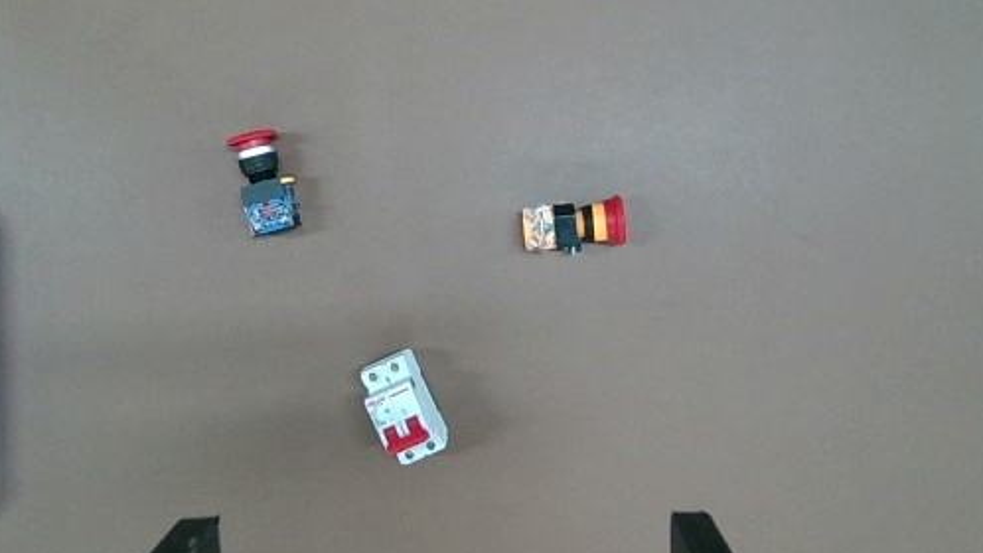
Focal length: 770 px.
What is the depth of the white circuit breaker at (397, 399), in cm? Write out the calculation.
True size ≈ 7.7 cm
Opposite edges: (380, 359), (423, 457)
Apparent size = sqrt((423 - 380)^2 + (457 - 359)^2) = 107 px
Distance = focal length * true size / apparent size = 770 * 7.7 / 107 = 55.4 cm
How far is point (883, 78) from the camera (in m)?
0.589
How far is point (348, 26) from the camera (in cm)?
59.7
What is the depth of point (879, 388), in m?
0.599
